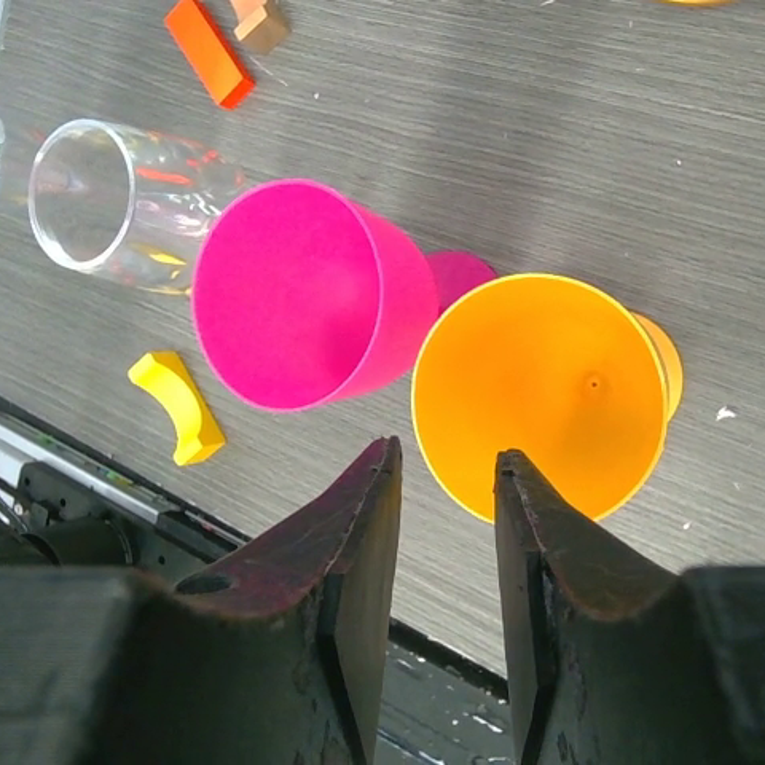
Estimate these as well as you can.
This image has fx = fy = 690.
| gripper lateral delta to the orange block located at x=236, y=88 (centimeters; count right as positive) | -14.0 |
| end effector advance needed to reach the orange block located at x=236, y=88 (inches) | 13.5 |
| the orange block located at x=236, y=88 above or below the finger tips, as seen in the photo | above |
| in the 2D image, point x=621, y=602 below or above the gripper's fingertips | below |
